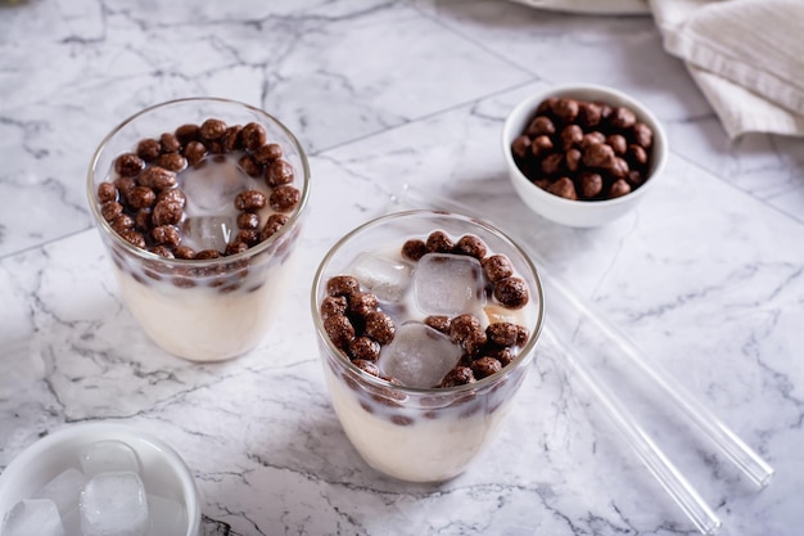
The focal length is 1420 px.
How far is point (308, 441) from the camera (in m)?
0.57
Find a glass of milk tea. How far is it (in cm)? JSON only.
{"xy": [424, 339], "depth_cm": 51.8}
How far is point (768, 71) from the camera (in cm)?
70.0
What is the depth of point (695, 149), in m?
0.69
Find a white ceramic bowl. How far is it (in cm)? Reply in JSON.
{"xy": [572, 206], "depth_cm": 62.3}
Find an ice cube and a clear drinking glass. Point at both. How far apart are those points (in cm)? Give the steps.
Ice cube: pixel (419, 355), depth ≈ 51.4 cm
Clear drinking glass: pixel (423, 411), depth ≈ 50.0 cm
Difference across the image ≈ 1.9 cm
Depth difference = 51.4 - 50.0 = 1.4 cm
Total distance = sqrt(difference across the image^2 + depth difference^2) = sqrt(1.9^2 + 1.4^2) = 2.4 cm
